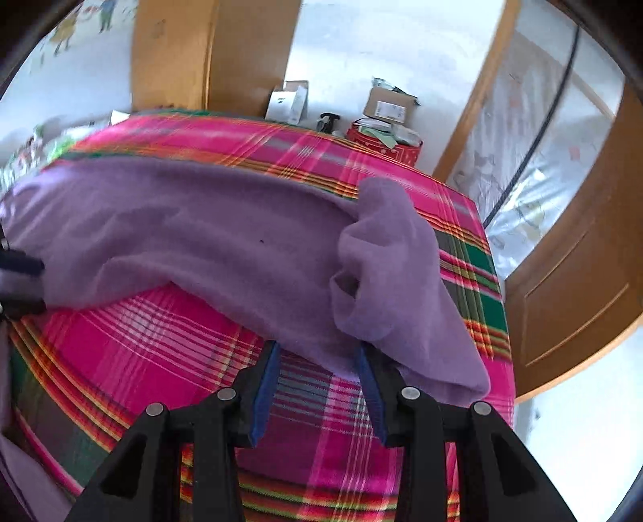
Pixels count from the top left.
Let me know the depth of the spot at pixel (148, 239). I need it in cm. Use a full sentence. The distance from the camera to the spot at pixel (148, 239) is 13.1 cm.
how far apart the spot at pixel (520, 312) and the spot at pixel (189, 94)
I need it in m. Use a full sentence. In the real scene, the spot at pixel (520, 312) and the spot at pixel (189, 94) are separated by 1.896 m, point to point.
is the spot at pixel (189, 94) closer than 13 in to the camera no
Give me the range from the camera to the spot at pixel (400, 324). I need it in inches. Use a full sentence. The spot at pixel (400, 324) appears at a camera distance of 3.9 in.
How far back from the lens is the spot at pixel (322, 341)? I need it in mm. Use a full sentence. From where the picture was taken, the spot at pixel (322, 341) is about 117 mm away.
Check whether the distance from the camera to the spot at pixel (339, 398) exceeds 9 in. no
